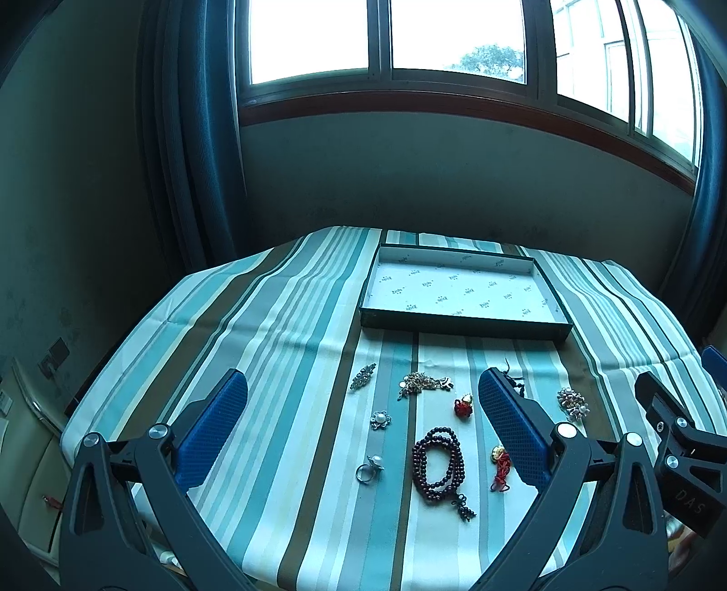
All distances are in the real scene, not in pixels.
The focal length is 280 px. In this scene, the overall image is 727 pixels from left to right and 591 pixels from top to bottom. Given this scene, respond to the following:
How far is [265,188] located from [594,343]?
1.061 meters

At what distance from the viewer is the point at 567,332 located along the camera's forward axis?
0.341m

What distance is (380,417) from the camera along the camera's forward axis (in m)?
0.277

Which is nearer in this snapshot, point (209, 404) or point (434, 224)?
point (209, 404)

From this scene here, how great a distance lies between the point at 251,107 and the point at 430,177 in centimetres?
67.0

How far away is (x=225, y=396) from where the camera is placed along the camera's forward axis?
0.093 m

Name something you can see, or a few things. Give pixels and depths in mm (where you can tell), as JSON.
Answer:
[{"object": "red charm", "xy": [463, 405], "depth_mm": 274}, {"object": "wide window", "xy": [386, 41]}, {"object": "pearl ring", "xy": [369, 469]}, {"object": "shallow dark tray", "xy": [459, 325], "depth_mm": 370}, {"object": "striped tablecloth", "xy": [282, 345], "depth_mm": 373}, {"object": "dark bead bracelet", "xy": [438, 463]}]

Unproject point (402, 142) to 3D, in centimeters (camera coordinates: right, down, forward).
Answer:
(12.2, -47.2, 77.2)

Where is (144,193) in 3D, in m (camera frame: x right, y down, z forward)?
(-0.734, -0.339, 0.678)

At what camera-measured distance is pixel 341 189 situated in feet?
2.947

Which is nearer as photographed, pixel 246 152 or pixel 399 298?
pixel 399 298

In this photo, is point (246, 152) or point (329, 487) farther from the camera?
point (246, 152)

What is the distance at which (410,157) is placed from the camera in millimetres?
794

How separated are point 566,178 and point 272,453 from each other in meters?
1.063

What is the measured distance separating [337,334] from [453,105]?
0.751 metres

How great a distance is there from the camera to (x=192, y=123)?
58.2cm

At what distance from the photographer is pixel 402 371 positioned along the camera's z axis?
1.097 feet

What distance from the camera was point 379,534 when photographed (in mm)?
176
